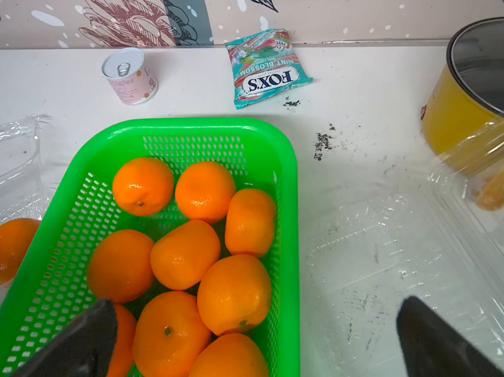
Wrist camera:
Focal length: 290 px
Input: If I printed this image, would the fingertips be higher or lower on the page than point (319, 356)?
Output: The fingertips are higher in the image.
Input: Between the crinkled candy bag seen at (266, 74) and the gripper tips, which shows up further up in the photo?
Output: In the photo, the crinkled candy bag seen at (266, 74) appears further up.
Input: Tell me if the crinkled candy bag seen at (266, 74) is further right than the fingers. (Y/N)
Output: Y
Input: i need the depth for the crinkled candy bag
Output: That's 19.3 inches.
